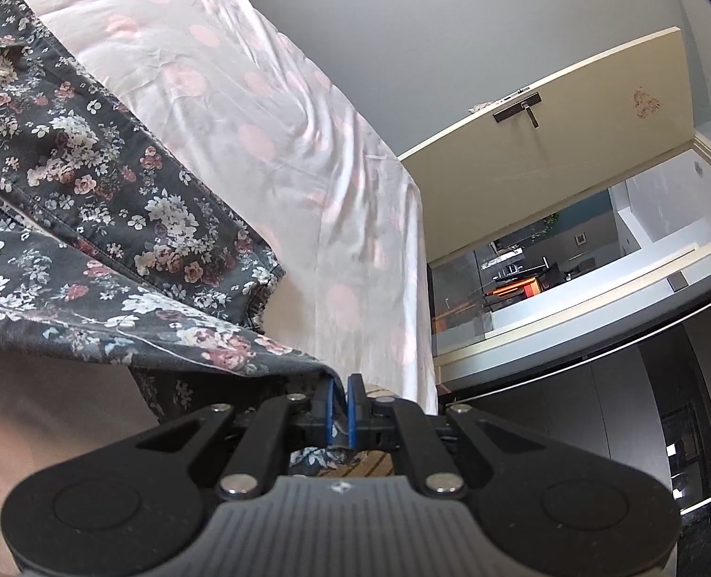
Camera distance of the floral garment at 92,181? Approximately 24.7 centimeters
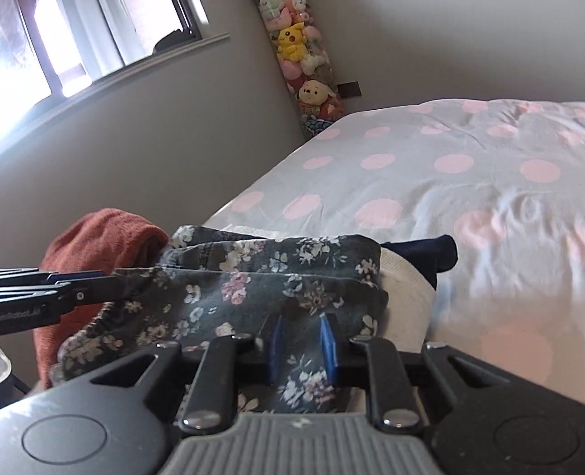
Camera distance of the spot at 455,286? Approximately 34.3 centimeters
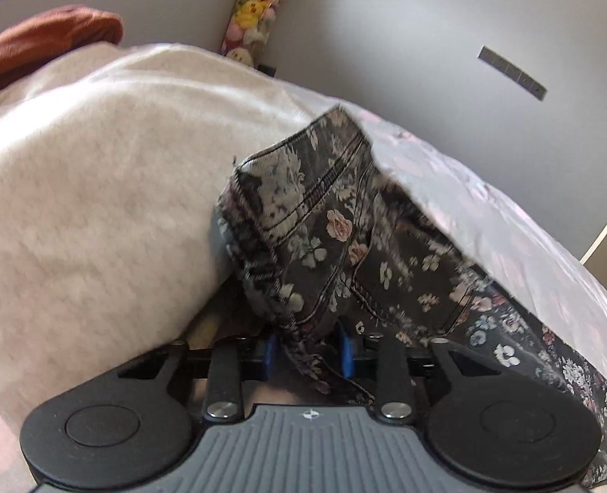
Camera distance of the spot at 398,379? Approximately 7.2 centimeters
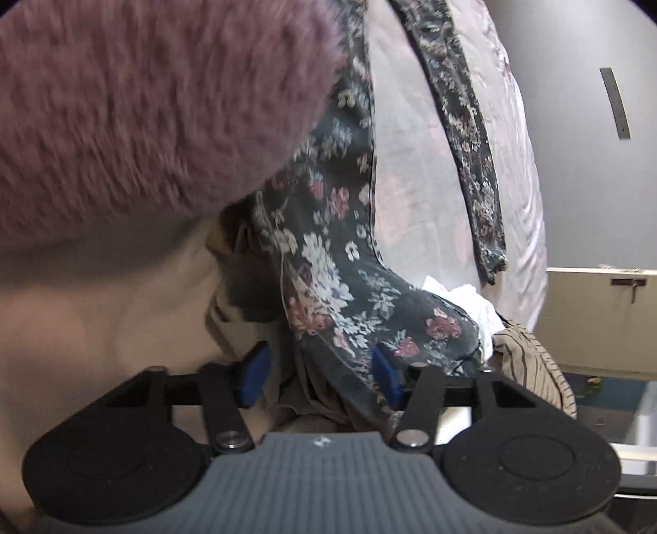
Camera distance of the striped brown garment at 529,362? Approximately 20.0 centimeters
